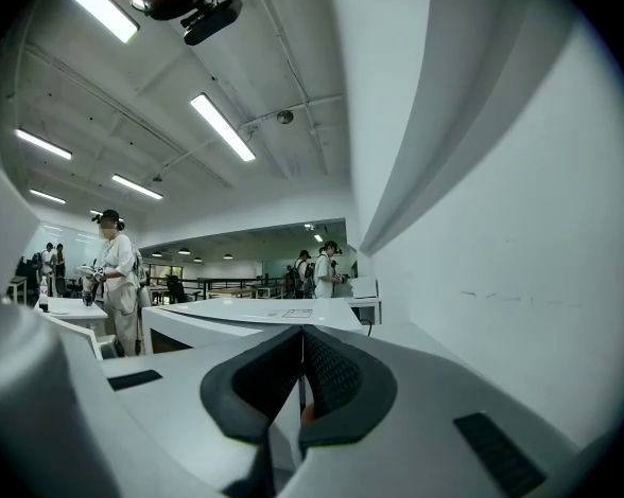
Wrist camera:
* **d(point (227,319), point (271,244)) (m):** 4.80
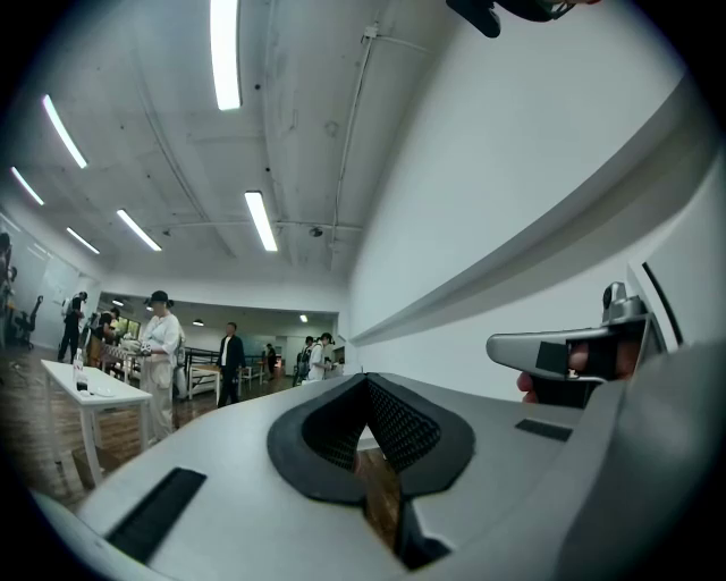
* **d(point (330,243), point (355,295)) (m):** 0.97
